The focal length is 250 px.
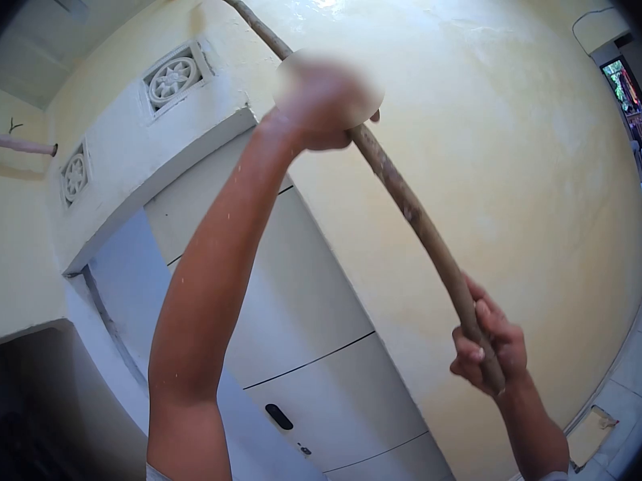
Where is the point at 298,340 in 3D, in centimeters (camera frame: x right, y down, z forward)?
(-5.2, 24.1, 56.0)

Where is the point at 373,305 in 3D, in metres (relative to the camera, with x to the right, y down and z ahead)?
(0.100, 0.125, 0.458)

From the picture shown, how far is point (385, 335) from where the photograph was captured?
1.505 ft

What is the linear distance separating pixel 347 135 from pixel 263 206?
0.125m

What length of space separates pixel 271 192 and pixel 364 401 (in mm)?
638

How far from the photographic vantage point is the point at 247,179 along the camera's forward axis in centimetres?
20.0

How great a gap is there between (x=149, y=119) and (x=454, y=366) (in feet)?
2.437

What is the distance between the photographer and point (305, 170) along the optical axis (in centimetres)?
44.4

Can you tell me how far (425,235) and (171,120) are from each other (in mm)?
566

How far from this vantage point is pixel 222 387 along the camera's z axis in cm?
56.5

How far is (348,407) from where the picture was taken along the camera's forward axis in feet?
1.895

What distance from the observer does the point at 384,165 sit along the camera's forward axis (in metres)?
0.233

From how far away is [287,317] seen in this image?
0.553 meters

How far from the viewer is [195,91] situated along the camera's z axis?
44.1 cm

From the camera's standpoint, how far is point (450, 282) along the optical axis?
21.1cm

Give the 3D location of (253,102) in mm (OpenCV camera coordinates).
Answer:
(-141, -294, 451)
